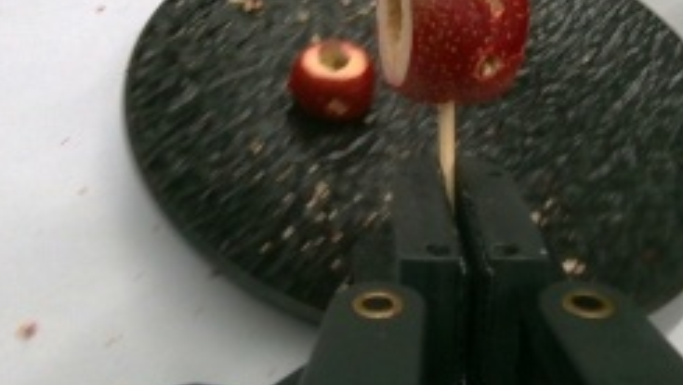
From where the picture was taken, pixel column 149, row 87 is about 19.9 centimetres away.
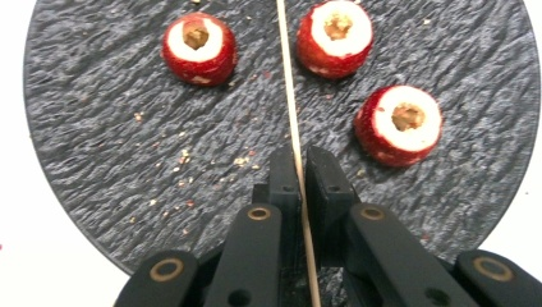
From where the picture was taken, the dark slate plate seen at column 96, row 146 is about 10.8 centimetres away.
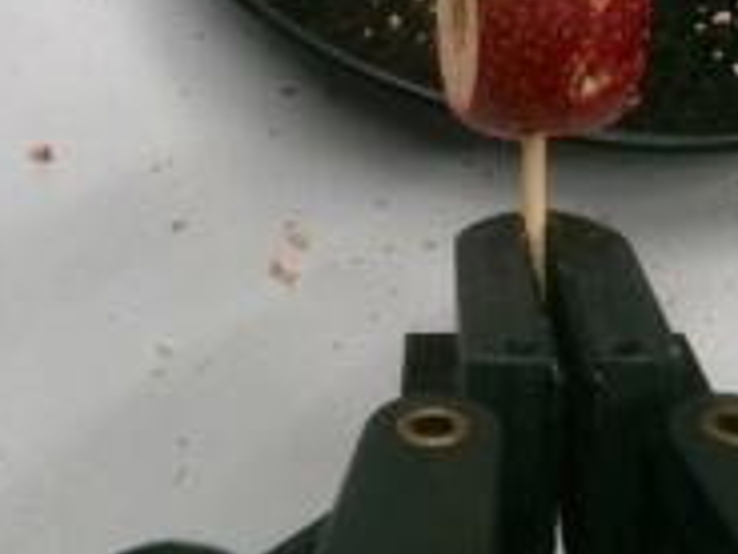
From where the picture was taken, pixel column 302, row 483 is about 14.1 centimetres away.
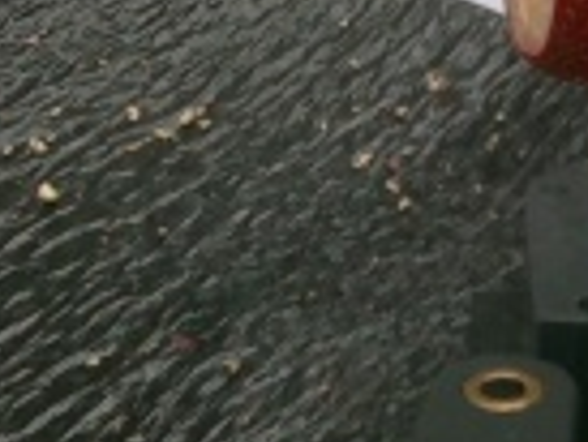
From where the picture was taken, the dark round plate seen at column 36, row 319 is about 19.6 centimetres away.
